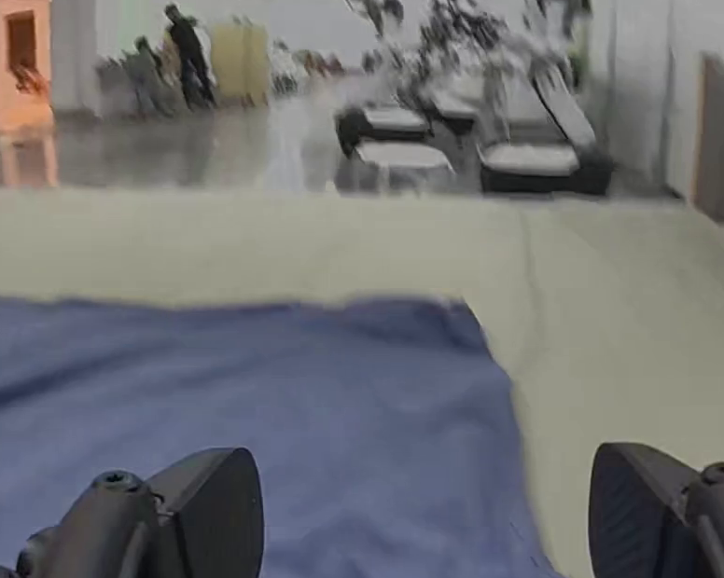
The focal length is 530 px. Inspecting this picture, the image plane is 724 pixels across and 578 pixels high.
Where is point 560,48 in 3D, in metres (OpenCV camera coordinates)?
(0.954, -1.166, 2.275)

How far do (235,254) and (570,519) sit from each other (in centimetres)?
63.2

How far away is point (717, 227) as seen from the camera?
953 millimetres

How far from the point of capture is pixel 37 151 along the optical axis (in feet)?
15.98

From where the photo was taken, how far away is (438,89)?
5.24 meters

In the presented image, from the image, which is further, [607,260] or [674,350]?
[607,260]

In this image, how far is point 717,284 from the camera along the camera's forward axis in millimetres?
691

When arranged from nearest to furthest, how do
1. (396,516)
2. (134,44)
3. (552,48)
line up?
(396,516), (552,48), (134,44)

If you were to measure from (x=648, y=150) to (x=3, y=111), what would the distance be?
8278 millimetres

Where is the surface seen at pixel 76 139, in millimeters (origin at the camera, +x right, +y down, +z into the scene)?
(-3344, -1631, 5469)

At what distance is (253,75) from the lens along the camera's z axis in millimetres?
7529

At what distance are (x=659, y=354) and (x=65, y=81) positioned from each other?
8055mm

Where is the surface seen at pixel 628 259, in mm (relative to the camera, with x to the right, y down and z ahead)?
(442, -42, 810)

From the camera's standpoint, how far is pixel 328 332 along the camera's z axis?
0.57 m

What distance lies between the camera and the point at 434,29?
3.96 meters

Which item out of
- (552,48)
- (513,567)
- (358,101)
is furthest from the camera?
(358,101)

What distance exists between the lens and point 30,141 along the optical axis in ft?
17.80

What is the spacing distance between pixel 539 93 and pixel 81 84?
654.9 cm

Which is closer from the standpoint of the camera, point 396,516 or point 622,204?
point 396,516

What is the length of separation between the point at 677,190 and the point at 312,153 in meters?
2.96

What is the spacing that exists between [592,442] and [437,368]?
6.63 inches

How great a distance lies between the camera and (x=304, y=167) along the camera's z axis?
401.3 cm

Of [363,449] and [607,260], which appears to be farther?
[607,260]
